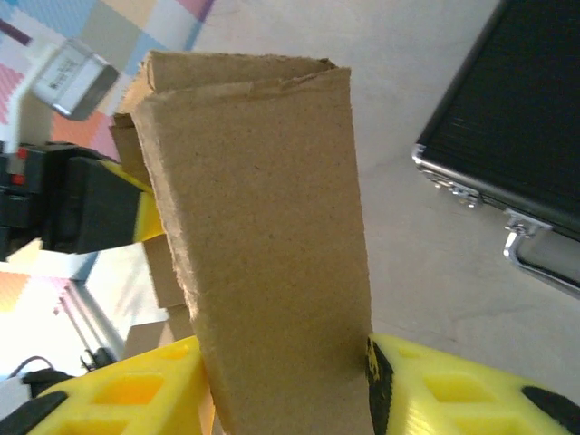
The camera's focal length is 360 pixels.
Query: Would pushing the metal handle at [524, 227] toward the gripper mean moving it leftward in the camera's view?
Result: yes
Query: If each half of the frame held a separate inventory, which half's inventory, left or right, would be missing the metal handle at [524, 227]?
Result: left
